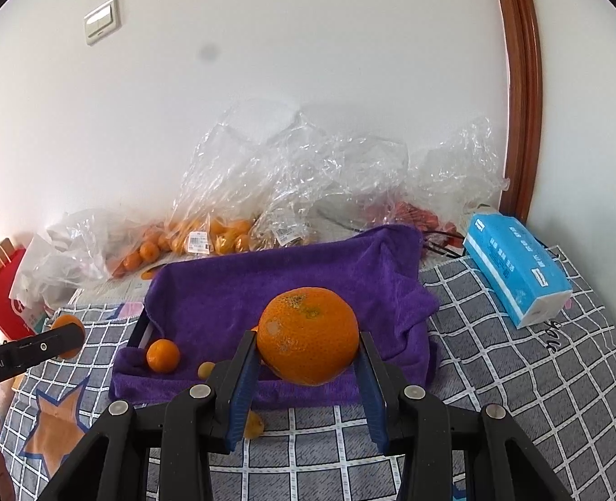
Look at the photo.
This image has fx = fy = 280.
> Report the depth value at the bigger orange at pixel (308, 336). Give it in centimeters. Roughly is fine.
Roughly 10 cm
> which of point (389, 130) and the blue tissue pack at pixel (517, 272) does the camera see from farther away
Point (389, 130)
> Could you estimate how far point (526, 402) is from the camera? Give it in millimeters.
Roughly 174 mm
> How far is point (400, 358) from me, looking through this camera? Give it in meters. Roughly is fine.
Roughly 0.25 m
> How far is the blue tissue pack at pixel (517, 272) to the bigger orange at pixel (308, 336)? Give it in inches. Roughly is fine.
Roughly 11 in
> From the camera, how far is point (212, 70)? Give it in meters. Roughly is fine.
Roughly 0.39 m
